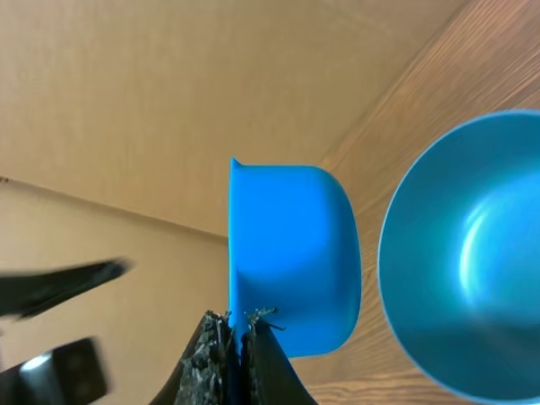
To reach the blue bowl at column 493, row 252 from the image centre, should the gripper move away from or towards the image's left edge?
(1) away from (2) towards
(1) away from
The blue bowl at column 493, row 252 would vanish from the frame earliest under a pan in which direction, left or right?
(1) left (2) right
(1) left
